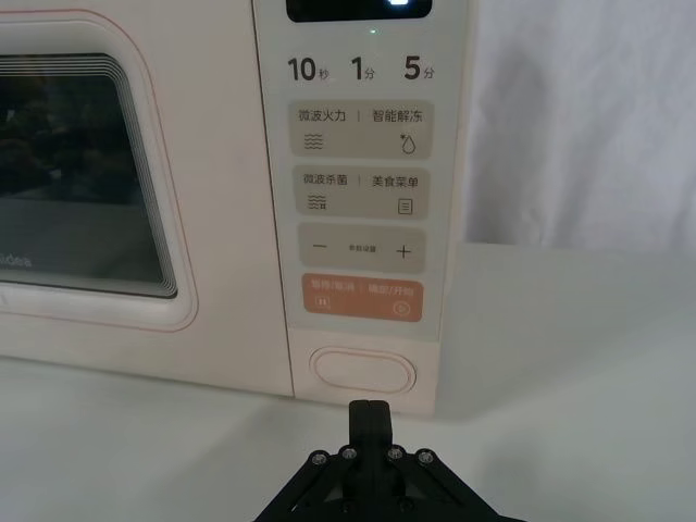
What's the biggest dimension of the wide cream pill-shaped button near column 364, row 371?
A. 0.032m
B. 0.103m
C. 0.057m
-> C
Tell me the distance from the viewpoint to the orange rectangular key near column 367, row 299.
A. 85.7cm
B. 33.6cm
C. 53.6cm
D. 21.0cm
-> D
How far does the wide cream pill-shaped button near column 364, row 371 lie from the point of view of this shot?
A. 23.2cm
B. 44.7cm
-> A
